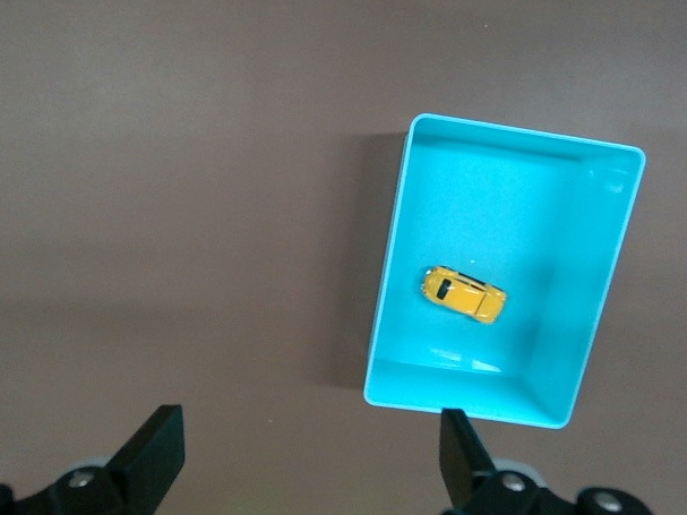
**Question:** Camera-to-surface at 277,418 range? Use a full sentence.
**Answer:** Measured from the camera, the surface at 277,418 is 605 millimetres away.

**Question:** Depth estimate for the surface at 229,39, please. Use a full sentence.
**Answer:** The range from the camera to the surface at 229,39 is 511 millimetres.

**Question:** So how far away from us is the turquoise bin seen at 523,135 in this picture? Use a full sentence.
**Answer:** The depth at the turquoise bin seen at 523,135 is 448 millimetres.

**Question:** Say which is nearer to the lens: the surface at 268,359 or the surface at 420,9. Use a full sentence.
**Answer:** In the depth comparison of the surface at 268,359 and the surface at 420,9, the closer one is the surface at 420,9.

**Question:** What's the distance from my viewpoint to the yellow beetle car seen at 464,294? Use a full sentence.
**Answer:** By my estimate, the yellow beetle car seen at 464,294 is 538 millimetres from the camera.

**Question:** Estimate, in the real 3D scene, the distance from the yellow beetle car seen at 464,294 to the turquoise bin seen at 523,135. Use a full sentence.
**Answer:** From the yellow beetle car seen at 464,294 to the turquoise bin seen at 523,135 it is 197 millimetres.

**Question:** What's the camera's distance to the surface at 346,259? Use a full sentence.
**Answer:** The photo places the surface at 346,259 at a depth of 562 millimetres.

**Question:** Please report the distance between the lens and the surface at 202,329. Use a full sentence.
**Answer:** From the viewpoint of this photo, the surface at 202,329 is 581 millimetres away.

